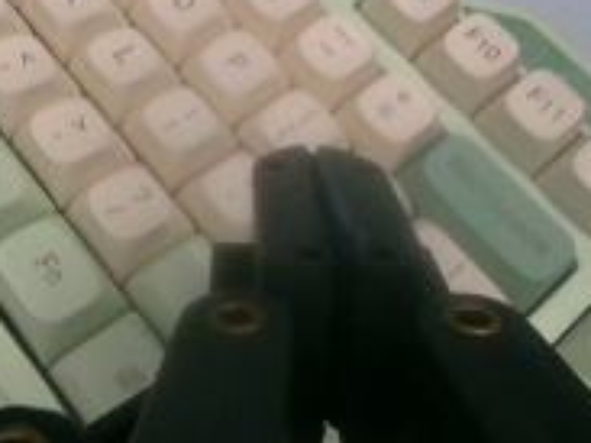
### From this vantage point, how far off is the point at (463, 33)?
Roughly 15.6 cm.

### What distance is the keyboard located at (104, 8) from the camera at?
Roughly 14.5 cm.

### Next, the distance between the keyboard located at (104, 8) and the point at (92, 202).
Approximately 4.7 cm.

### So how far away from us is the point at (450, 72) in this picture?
15.6 cm.

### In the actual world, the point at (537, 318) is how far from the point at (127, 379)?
Looks like 7.9 cm.

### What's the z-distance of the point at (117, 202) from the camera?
It's roughly 12.6 cm from the lens.

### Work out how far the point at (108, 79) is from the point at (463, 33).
I'd say 7.8 cm.

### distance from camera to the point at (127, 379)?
It's roughly 11.3 cm from the lens.

